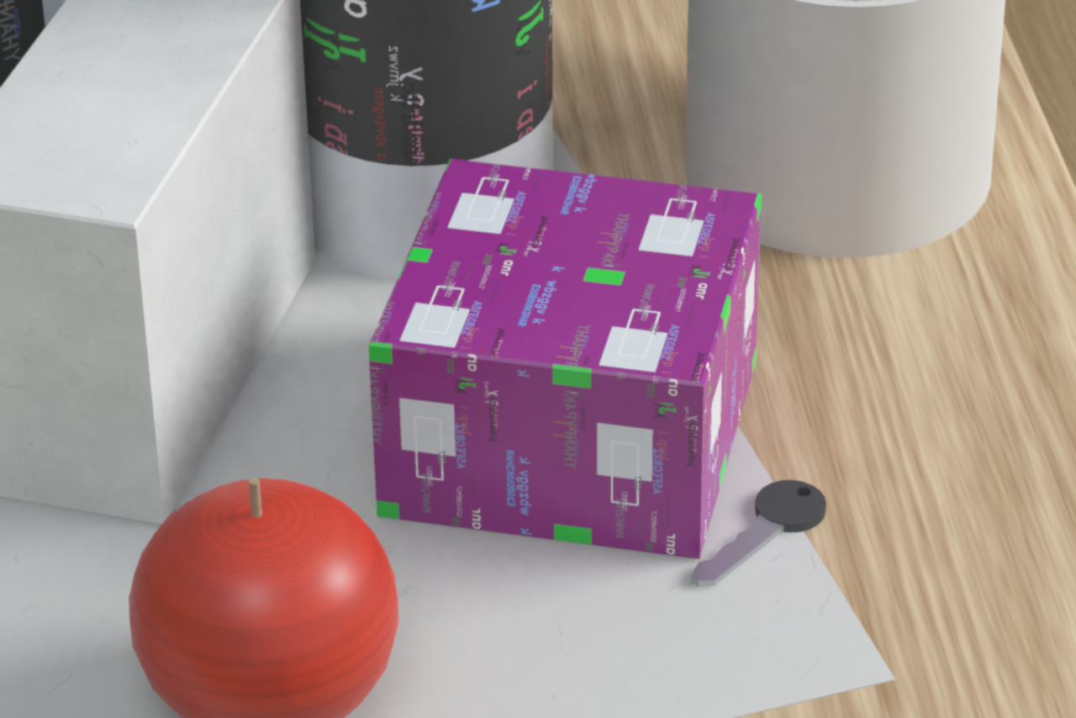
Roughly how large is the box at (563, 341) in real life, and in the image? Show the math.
Actual span ≈ 10.3 cm
Endpoints: (538, 537), (585, 174)
Apparent span = √((585 − 538)² + (537 − 174)²) = 366 px
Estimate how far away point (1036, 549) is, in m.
0.91
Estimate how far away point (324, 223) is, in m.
1.01
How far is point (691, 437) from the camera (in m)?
0.88
